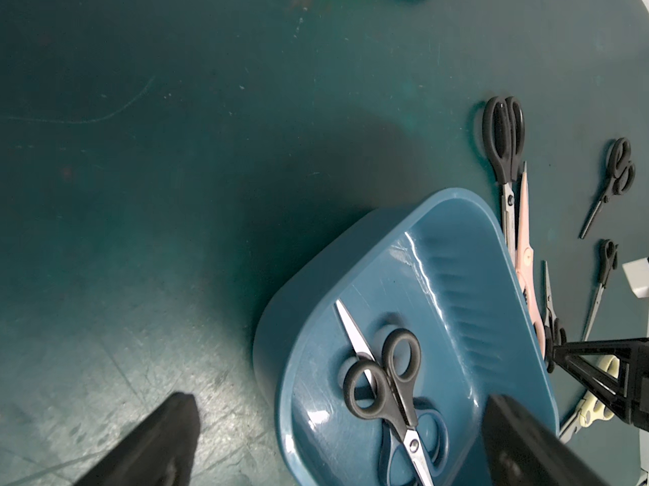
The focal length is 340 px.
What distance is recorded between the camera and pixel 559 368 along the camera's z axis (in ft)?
1.258

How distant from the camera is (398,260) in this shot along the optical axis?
0.236 metres

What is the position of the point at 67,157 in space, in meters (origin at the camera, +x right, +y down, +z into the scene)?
(-0.105, -0.033, 0.144)

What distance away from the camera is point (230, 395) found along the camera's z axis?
18.7cm

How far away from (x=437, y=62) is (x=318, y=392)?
0.775 ft

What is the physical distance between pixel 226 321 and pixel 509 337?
190 millimetres

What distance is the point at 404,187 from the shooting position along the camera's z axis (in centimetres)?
24.0

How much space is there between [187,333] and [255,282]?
0.130 feet

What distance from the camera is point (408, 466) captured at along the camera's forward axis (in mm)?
251

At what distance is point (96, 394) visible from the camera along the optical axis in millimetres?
156

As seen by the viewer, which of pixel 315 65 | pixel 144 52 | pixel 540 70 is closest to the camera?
pixel 144 52

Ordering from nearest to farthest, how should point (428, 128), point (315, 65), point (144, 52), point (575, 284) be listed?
point (144, 52)
point (315, 65)
point (428, 128)
point (575, 284)

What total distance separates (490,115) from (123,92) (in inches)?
10.26

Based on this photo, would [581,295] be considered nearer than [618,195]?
Yes

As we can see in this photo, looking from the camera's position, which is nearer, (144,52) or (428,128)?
(144,52)

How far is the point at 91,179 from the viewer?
14.8 cm

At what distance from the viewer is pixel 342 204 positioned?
0.214 m

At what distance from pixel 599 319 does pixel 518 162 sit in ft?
0.940

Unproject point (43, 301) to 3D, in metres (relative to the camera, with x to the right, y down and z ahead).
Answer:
(-0.113, 0.021, 0.144)

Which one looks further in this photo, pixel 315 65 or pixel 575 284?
pixel 575 284

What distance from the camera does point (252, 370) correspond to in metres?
0.192

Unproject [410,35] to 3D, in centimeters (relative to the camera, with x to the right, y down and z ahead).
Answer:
(6.2, -14.1, 23.4)

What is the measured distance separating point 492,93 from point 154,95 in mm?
269
